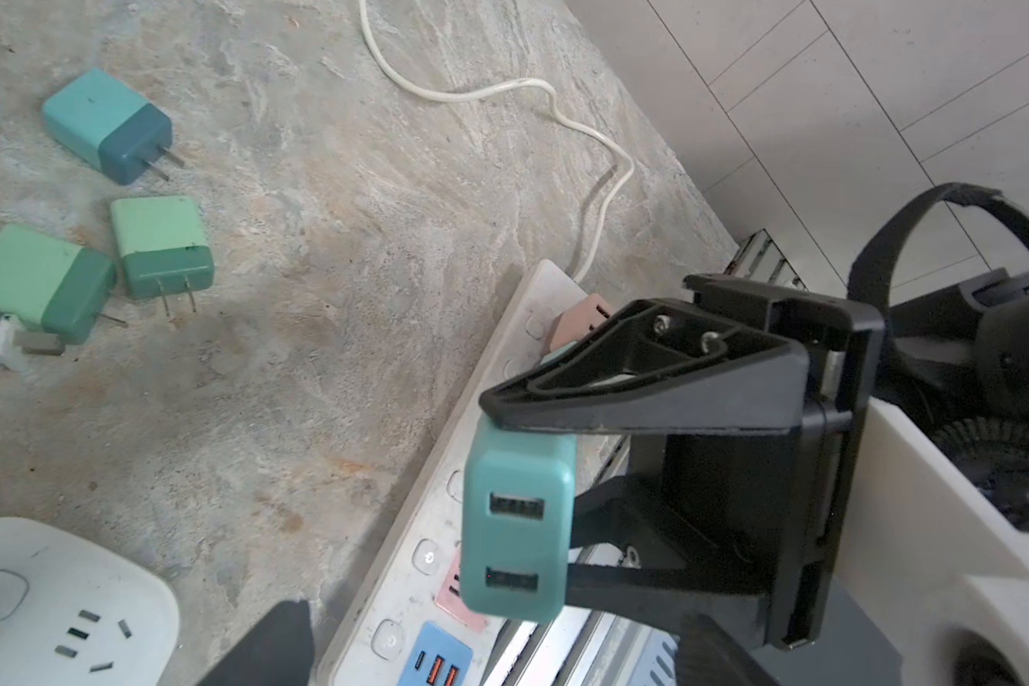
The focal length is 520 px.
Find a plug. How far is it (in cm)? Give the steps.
Pixel: (520, 532)
Edges: (462, 515), (571, 524)
Size in the image = sqrt((571 - 462)^2 + (524 - 515)^2) = 109 px
Actual size: about 2.6 cm
Depth = focal length * actual size / size in the image = 520 * 2.6 / 109 = 12.4 cm
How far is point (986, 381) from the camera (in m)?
0.172
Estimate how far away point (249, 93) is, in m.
0.360
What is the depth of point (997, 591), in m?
0.095
